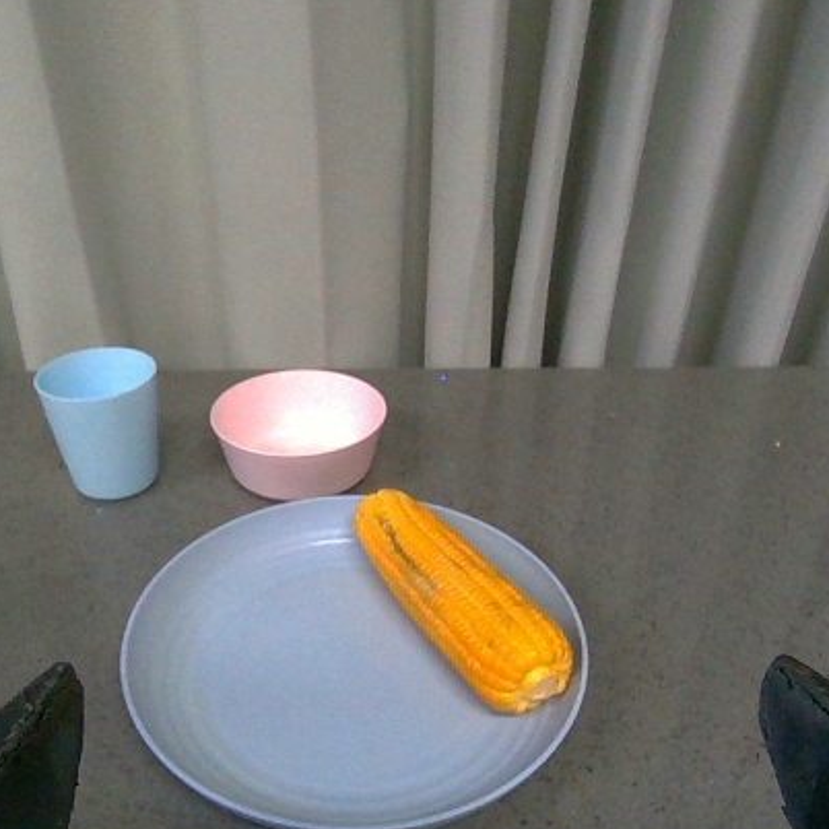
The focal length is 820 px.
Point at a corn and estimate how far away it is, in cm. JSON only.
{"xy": [508, 648], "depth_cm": 37.2}
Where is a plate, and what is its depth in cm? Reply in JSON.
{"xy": [283, 685], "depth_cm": 40.7}
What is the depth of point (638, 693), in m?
0.41
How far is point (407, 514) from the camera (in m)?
0.46
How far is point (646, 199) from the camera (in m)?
0.65
